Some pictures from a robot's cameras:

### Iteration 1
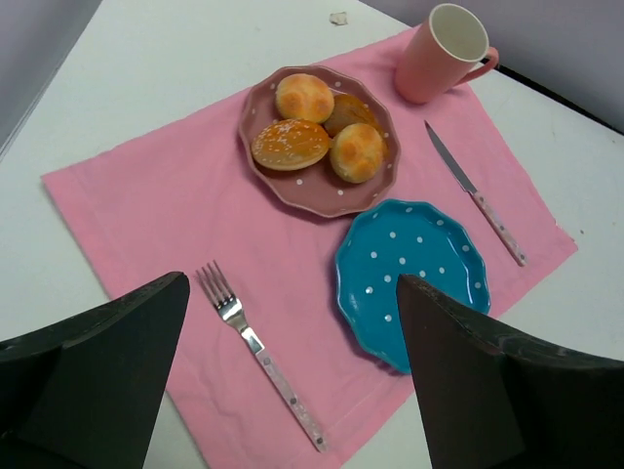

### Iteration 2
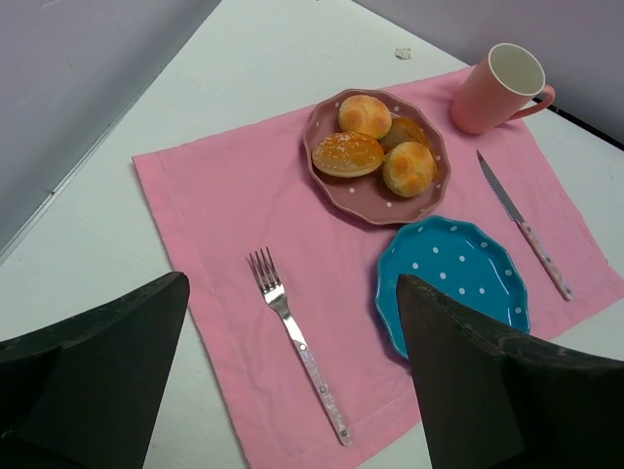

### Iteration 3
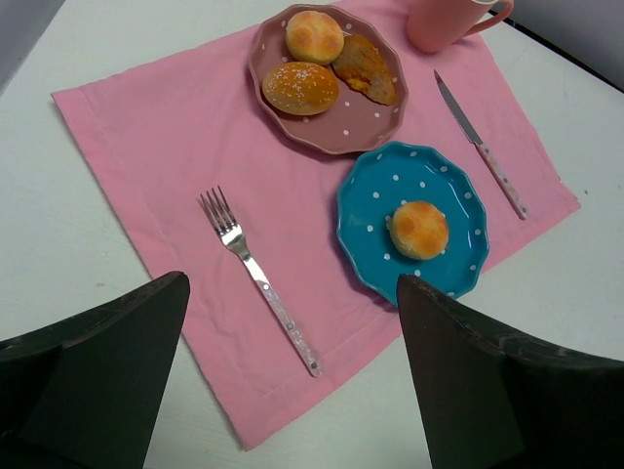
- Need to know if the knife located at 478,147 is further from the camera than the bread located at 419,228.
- yes
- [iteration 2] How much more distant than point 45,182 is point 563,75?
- 177 mm
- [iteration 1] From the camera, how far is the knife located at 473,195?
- 509 mm
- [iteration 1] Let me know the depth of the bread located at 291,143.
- 396 mm
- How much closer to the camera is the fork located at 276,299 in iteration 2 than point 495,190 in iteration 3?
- 97 mm
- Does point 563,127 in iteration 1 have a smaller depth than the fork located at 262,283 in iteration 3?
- no
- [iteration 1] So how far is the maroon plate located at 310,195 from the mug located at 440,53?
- 222 mm
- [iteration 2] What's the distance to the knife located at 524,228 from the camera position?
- 514 mm
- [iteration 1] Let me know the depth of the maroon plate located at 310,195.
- 436 mm
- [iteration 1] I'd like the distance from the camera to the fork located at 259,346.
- 378 mm
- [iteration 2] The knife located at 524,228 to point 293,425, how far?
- 392 mm
